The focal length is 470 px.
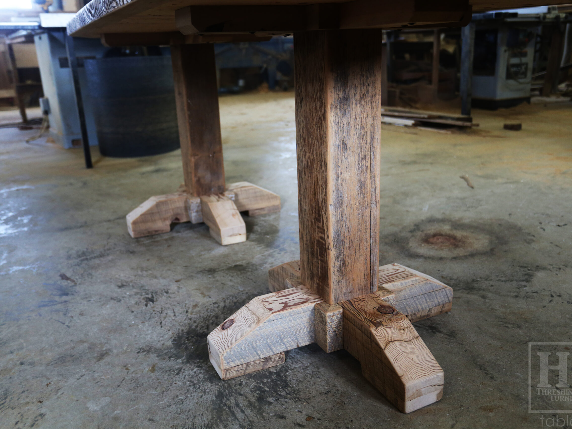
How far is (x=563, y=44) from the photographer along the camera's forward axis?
8.22m

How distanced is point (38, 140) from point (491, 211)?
19.3 feet

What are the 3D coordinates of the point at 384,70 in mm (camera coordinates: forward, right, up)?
(7647, 1619, 2369)

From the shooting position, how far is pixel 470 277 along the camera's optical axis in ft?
6.91

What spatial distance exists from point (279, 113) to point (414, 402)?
708 cm

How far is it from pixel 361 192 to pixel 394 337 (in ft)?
1.55

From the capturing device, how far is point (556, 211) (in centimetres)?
281

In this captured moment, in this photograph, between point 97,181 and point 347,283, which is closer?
point 347,283

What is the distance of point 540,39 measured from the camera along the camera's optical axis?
941cm

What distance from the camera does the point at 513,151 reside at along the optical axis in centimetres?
447

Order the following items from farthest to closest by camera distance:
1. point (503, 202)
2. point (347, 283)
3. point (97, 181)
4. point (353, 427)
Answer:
point (97, 181) → point (503, 202) → point (347, 283) → point (353, 427)

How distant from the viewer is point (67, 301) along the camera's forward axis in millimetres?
2087

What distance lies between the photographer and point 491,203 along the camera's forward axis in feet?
9.99

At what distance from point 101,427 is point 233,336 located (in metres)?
0.45

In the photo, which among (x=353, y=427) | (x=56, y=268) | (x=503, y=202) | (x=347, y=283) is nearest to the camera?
(x=353, y=427)

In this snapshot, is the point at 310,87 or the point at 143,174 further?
the point at 143,174

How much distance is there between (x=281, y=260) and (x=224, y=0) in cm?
149

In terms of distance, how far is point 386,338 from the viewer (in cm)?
138

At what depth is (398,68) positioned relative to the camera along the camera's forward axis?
8.68 m

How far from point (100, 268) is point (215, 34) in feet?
4.26

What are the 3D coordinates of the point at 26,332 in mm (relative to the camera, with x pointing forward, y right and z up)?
(1850, -1017, -462)

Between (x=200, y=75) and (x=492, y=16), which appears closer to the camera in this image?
(x=200, y=75)

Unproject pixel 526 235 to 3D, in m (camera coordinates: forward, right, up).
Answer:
(2.49, 1.30, -0.12)
